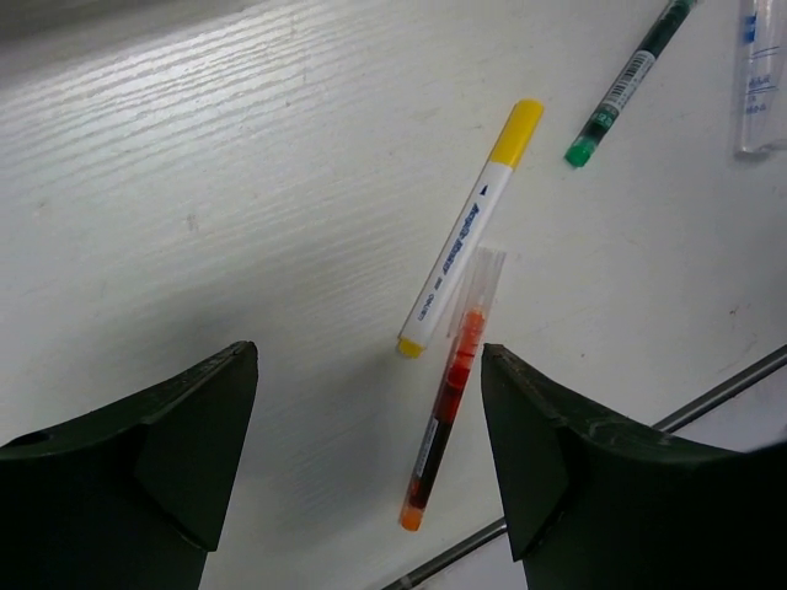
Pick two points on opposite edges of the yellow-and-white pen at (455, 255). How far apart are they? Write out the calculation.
Real size ≈ 12.4 cm
Opposite edges: (405, 355), (533, 101)
Size in pixels = √((533 - 405)² + (355 - 101)²) = 284 px
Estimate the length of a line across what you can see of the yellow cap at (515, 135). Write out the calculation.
Real size ≈ 2.9 cm
Opposite edges: (502, 163), (533, 101)
Size in pixels = √((533 - 502)² + (163 - 101)²) = 69 px
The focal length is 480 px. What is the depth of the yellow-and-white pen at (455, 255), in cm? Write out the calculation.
Depth = focal length · real size / size in pixels = 480 · 12.4 / 284 = 21.0 cm
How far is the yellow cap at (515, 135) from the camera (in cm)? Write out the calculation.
Depth = focal length · real size / size in pixels = 480 · 2.9 / 69 = 20.2 cm
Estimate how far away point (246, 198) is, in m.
0.183
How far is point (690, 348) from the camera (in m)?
0.279
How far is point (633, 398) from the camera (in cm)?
27.4
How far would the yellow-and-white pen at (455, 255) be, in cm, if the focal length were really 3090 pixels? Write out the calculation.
Depth = focal length · real size / size in pixels = 3090 · 12.4 / 284 = 134.9 cm
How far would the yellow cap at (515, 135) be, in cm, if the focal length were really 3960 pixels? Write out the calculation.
Depth = focal length · real size / size in pixels = 3960 · 2.9 / 69 = 166.4 cm
